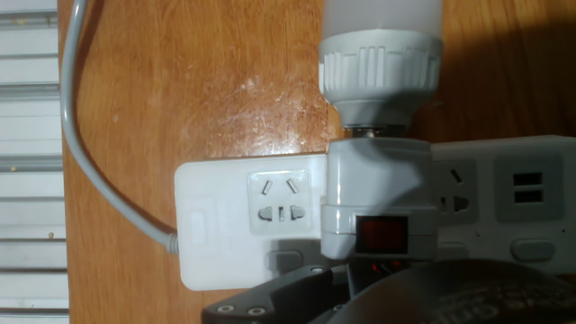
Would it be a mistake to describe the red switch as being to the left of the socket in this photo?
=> yes
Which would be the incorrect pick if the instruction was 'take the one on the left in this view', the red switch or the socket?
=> the red switch
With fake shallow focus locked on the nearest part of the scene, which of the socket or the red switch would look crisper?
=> the red switch
